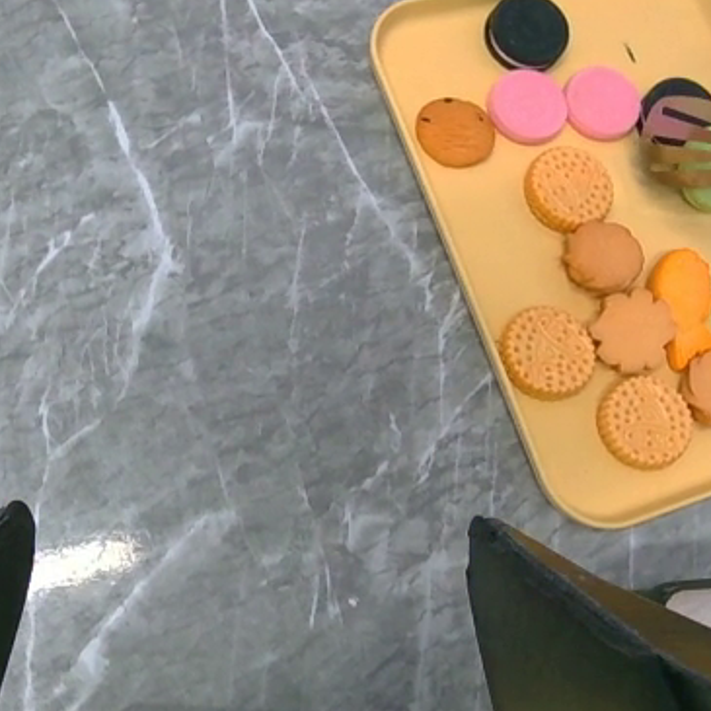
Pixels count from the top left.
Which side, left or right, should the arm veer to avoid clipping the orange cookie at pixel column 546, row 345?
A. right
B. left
B
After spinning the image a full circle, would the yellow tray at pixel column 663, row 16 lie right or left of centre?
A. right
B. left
A
